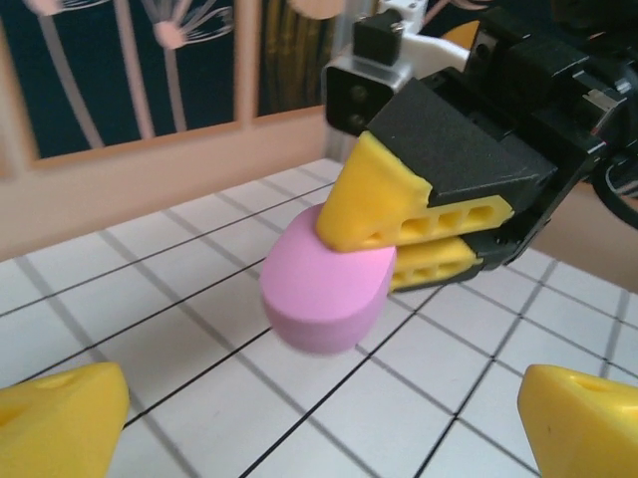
For this image, determine the depth of point [610, 291].
(a) 10.5 inches
(b) 15.4 inches
(c) 22.6 inches
Answer: (c) 22.6 inches
Please tell me the depth of point [587, 280] as seen from the camera.
(a) 15.0 inches
(b) 23.2 inches
Answer: (b) 23.2 inches
How far is point [336, 352] located from point [277, 199]?
(a) 48.8 inches
(b) 225.2 inches
(c) 104.8 inches
(d) 22.7 inches
Answer: (d) 22.7 inches
Depth-wise, which is further back, point [336, 352] or point [141, 169]?
(a) point [141, 169]
(b) point [336, 352]
Answer: (a) point [141, 169]
